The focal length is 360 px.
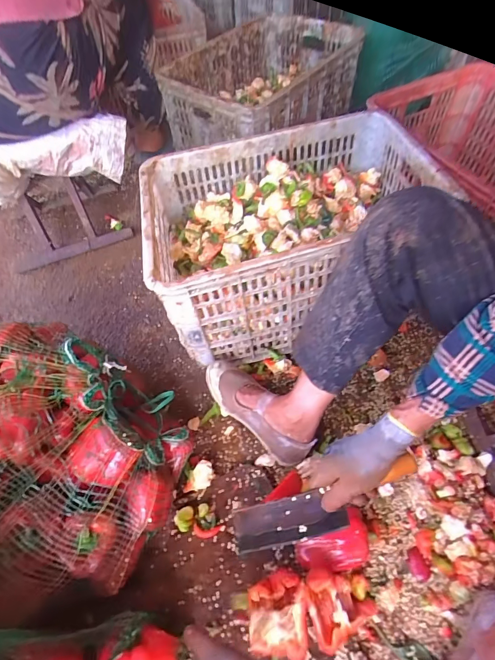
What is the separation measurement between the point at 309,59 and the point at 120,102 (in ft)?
2.169

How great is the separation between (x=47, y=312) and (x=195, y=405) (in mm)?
462

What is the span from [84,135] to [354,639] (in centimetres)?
101.4

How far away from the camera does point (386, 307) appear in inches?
19.28

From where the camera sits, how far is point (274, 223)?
74.1cm

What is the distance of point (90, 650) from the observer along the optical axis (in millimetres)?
437

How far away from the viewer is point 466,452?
0.644 meters

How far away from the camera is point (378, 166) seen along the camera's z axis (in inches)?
30.98

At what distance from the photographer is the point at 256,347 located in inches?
30.52

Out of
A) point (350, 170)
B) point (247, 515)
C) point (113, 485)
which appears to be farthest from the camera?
point (350, 170)

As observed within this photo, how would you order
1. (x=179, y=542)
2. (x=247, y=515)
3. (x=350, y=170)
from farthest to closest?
(x=350, y=170) → (x=179, y=542) → (x=247, y=515)

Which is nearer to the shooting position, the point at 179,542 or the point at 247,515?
the point at 247,515

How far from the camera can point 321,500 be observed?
0.483m

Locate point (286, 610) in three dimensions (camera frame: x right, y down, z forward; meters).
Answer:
(0.055, 0.389, 0.504)

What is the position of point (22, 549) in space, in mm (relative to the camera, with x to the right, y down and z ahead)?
(-292, 285, 472)

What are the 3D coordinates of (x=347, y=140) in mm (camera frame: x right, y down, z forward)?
(222, -420, 806)

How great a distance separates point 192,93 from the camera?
934mm

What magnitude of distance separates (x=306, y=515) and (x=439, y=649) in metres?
0.285

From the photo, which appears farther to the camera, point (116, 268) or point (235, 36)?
point (235, 36)

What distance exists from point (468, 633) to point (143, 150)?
1.419 metres

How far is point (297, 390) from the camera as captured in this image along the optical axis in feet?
2.016

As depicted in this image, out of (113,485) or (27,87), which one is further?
(27,87)

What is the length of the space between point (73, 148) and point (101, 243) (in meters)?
0.290
